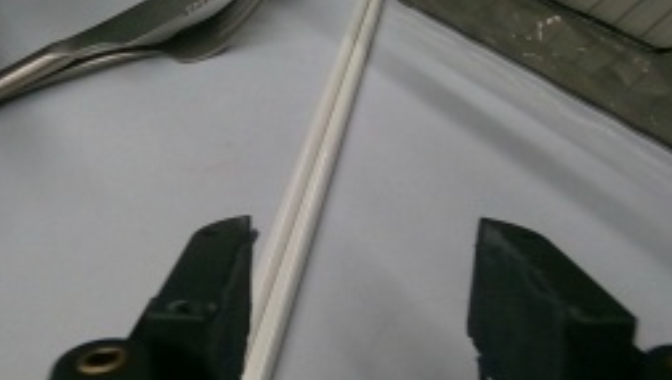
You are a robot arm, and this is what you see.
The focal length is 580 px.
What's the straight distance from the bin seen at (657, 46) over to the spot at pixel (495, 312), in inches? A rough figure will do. Approximately 4 inches.
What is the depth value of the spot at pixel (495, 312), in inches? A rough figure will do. I'd say 4 inches.
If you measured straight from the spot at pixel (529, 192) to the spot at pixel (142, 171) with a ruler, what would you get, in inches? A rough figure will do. That's roughly 5 inches.
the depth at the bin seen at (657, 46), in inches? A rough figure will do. The bin seen at (657, 46) sits about 6 inches away.
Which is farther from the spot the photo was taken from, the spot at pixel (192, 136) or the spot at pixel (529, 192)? The spot at pixel (192, 136) is the more distant one.
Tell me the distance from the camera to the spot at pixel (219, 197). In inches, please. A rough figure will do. That's 8 inches.
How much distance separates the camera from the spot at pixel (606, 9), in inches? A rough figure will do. Looks like 8 inches.
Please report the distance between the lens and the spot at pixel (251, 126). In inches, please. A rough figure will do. That's 8 inches.
